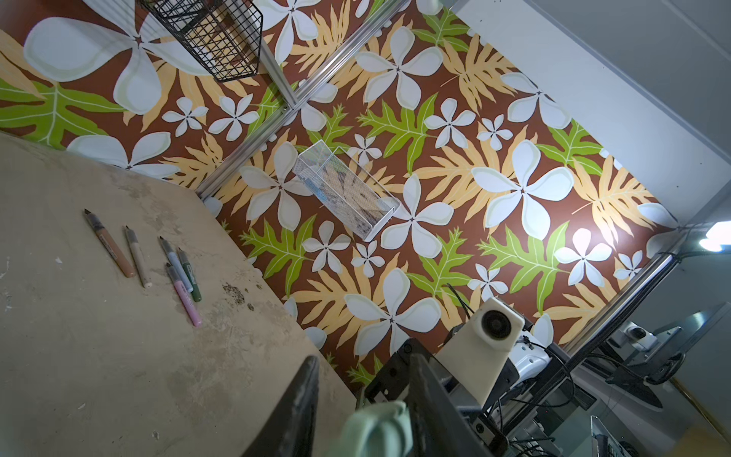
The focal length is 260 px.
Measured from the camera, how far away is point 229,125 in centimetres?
70.2

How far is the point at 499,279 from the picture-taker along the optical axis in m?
0.711

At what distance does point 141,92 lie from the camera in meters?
0.490

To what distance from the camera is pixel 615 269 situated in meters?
0.686

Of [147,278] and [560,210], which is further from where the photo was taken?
[560,210]

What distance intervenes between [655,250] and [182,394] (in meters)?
1.072

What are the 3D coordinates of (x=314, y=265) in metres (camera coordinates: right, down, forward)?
(-0.149, 0.110, 0.770)

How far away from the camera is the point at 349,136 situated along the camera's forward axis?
31.20 inches

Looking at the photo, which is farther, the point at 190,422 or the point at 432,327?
the point at 432,327

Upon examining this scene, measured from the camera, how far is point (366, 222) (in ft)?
2.038

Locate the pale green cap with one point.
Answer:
(376, 427)

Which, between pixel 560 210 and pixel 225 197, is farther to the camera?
pixel 225 197

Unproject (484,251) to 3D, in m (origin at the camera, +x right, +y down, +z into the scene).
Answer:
(0.340, 0.066, 0.721)

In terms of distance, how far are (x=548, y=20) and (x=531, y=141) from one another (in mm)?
351

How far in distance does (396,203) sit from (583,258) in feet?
1.719

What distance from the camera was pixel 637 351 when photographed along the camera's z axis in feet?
1.964

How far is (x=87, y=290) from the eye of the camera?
1.010ft

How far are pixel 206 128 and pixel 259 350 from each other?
1.734 ft
